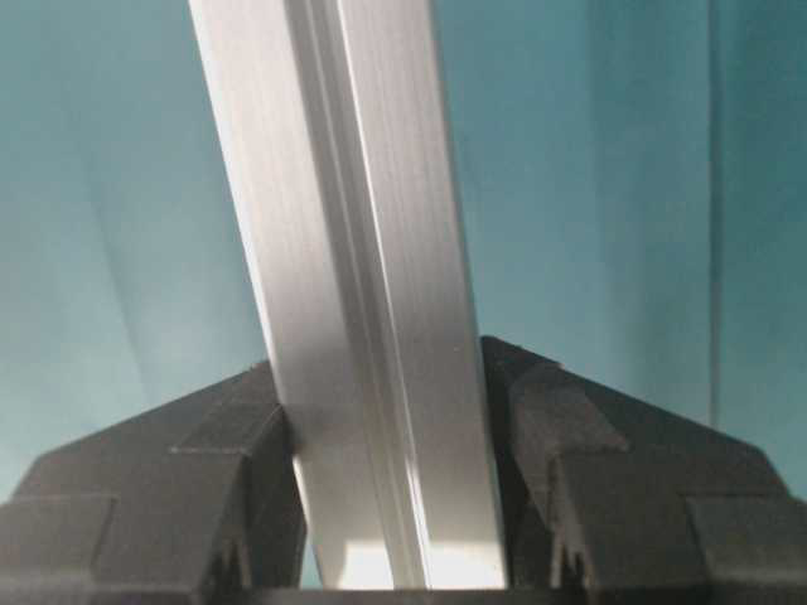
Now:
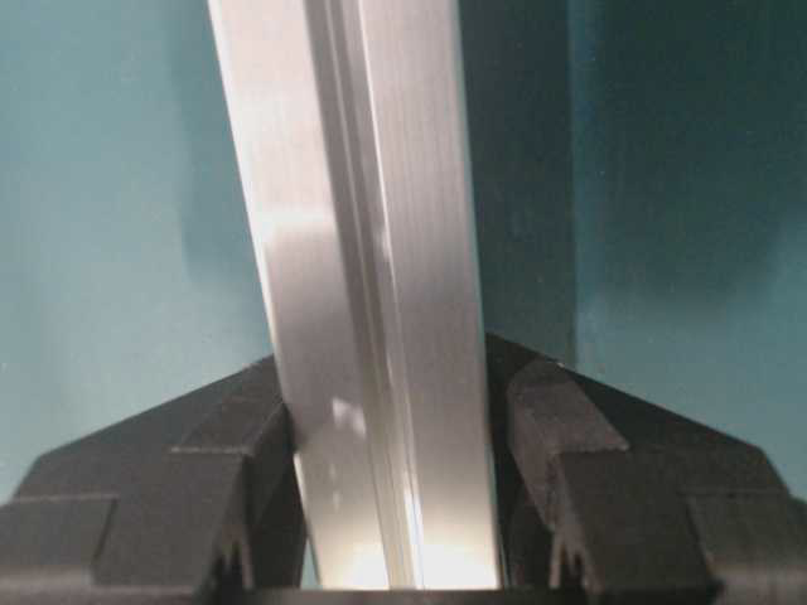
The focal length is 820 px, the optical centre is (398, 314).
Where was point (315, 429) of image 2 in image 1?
moved
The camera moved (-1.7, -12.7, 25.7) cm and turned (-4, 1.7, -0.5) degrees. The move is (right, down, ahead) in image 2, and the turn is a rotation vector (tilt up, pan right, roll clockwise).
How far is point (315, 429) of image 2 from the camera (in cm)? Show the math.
Same point in image 1: it moved, so can't triangulate
Depth ~ 11.5 cm
